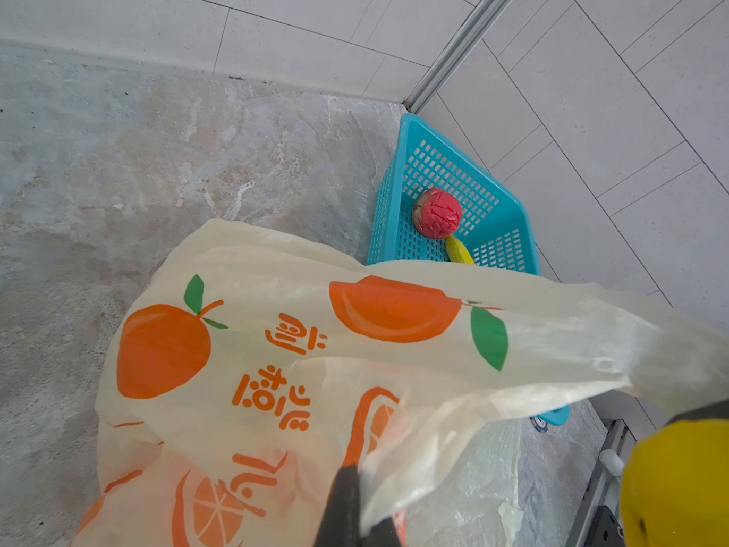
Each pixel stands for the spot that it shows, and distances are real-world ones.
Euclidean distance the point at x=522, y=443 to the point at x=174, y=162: 543 mm.
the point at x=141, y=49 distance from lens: 418 mm.
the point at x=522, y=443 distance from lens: 488 mm.
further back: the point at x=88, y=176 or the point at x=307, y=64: The point at x=307, y=64.
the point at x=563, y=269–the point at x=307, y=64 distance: 580 mm.
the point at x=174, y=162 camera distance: 374 mm.
